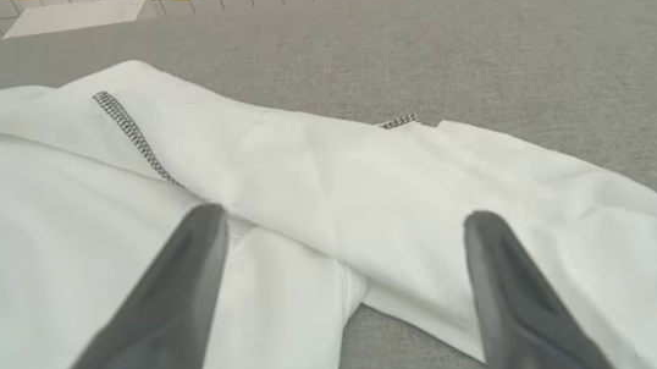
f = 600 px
What distance separates the surface at (165, 298) from the camera in millimeters? Tell me briefly.
Answer: Roughly 87 millimeters.
Where along the depth axis is the garment seen at (55, 293), counting from the camera in millimeters? Answer in a sentence.
Answer: I'd estimate 246 millimeters.
how far away is the surface at (22, 321) from the camera in this shot
Report lengths in millimeters. Tell me briefly.
Answer: Approximately 238 millimeters.
The surface at (172, 309) — depth in millimeters? Answer in a sentence.
Answer: I'd say 85 millimeters.
